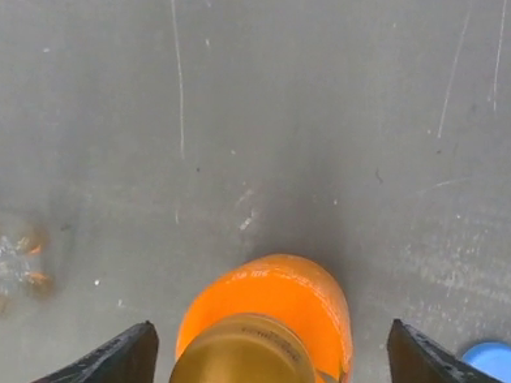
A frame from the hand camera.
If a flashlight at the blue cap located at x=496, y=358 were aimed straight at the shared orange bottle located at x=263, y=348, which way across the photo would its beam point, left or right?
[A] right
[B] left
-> [B] left
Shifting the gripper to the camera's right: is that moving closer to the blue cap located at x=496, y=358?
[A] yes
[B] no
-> [A] yes
